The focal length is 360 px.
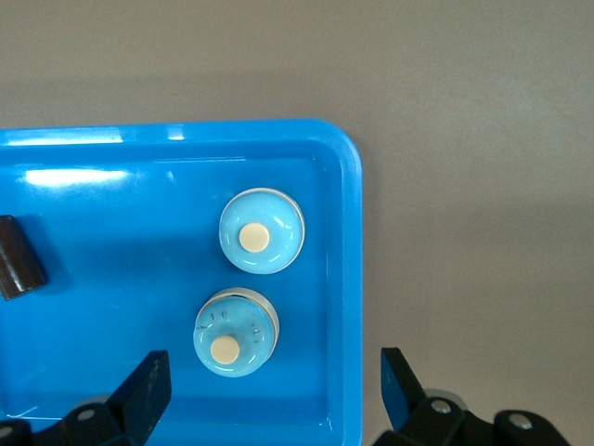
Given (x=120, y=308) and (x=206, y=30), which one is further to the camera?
(x=120, y=308)

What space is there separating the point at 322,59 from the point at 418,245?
155mm

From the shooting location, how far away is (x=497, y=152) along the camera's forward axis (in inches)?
10.22

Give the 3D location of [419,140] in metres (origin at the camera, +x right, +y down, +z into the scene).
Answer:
(0.088, -0.061, 0.263)

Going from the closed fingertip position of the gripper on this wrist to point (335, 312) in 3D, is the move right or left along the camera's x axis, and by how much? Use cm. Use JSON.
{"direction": "right", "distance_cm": 3.7}

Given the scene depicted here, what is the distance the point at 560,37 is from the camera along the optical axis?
9.79 inches

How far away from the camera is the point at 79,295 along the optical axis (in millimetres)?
291

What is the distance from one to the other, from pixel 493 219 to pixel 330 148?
13.4cm

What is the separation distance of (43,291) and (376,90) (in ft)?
1.013

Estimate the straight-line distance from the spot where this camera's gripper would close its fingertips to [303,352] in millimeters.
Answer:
128

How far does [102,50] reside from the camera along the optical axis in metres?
0.272

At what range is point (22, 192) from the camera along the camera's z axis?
285 millimetres

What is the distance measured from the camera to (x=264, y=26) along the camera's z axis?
26.2cm

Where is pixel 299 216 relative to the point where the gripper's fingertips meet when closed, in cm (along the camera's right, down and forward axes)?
(1.1, -6.5, 9.0)

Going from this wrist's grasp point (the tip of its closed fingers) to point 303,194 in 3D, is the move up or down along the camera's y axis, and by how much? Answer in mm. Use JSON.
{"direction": "up", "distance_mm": 82}

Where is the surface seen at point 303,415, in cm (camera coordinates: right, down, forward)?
(0.4, 15.3, 28.6)

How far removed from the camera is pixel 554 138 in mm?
256

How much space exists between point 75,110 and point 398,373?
0.296 meters

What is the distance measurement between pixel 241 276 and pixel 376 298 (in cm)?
10.6

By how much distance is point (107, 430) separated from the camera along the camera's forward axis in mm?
95

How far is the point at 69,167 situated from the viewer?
28.0 cm

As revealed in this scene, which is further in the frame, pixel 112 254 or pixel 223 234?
pixel 112 254

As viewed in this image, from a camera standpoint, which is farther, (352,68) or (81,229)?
(81,229)

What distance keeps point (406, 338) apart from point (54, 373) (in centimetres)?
29.3

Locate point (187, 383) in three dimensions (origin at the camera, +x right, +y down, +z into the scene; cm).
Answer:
(-9.3, 13.1, 29.4)
